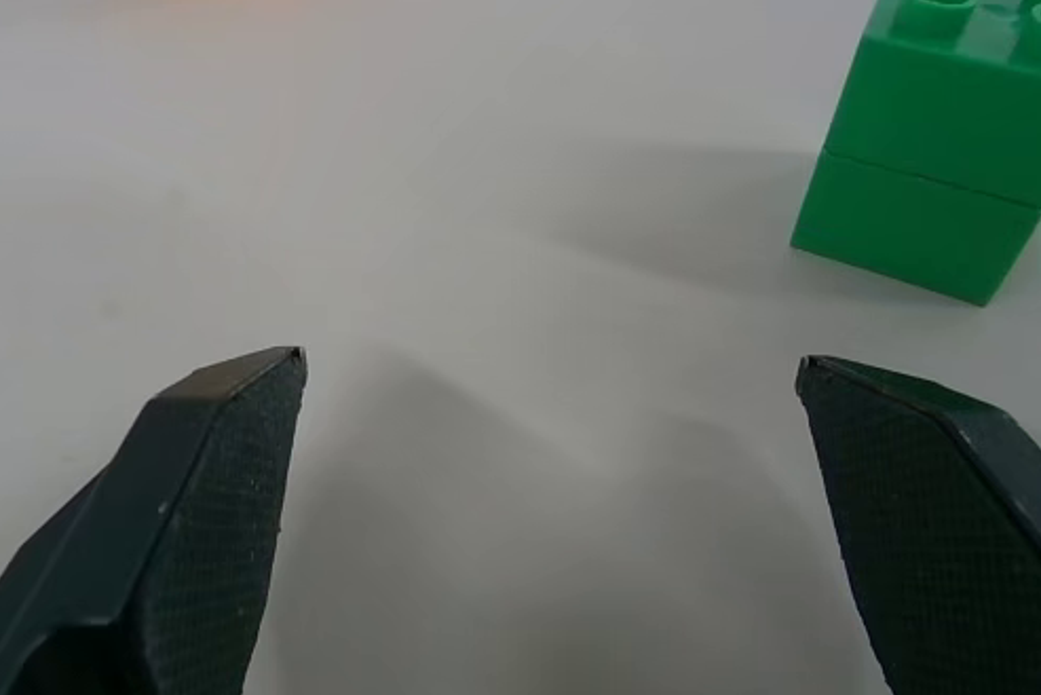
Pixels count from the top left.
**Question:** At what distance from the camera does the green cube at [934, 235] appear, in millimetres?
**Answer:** Estimated at 129 mm.

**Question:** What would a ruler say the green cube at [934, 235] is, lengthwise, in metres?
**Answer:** 0.032 m.

